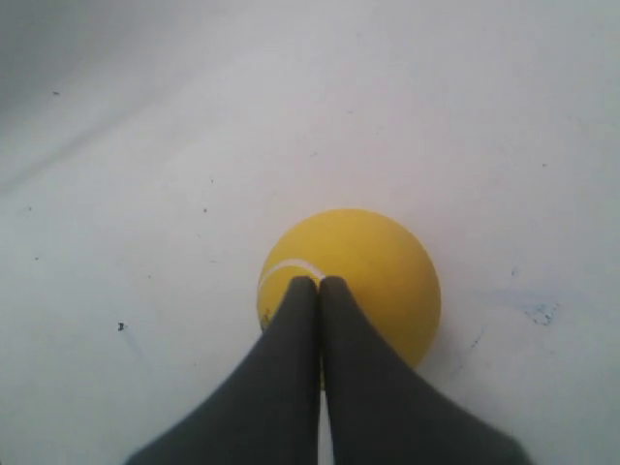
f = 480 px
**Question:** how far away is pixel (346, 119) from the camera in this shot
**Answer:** About 19.5 centimeters

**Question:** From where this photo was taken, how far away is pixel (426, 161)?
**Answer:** About 18.9 centimeters

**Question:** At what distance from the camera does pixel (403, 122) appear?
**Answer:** About 19.2 centimeters

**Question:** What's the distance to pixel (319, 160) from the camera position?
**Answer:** About 19.5 centimeters

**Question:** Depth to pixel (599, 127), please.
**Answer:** About 18.2 centimeters

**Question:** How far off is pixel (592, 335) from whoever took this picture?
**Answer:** About 17.4 centimeters

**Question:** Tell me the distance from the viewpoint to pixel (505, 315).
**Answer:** About 17.9 centimeters

